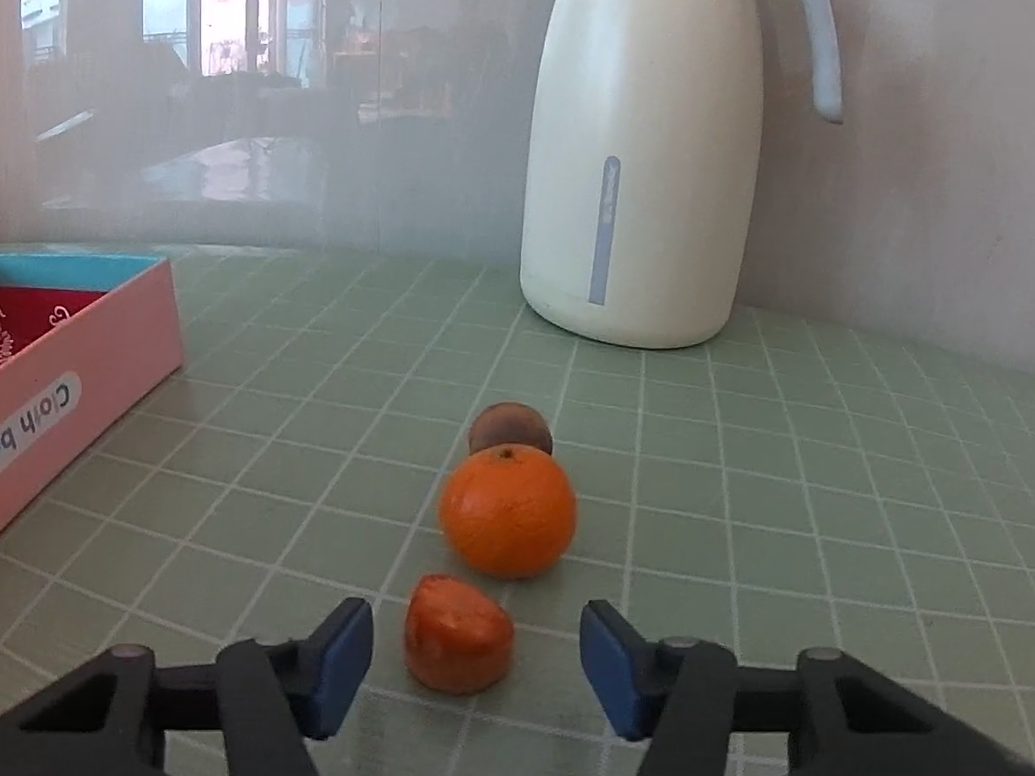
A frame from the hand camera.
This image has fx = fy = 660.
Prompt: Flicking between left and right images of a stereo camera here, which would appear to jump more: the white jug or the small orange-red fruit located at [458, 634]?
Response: the small orange-red fruit

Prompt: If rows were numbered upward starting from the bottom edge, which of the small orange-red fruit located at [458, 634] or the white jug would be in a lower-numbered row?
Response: the small orange-red fruit

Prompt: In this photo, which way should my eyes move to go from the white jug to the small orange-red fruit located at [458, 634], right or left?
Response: left

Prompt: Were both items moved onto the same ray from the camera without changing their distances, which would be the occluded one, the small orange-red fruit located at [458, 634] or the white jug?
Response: the white jug

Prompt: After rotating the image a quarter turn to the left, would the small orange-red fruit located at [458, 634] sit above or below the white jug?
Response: below

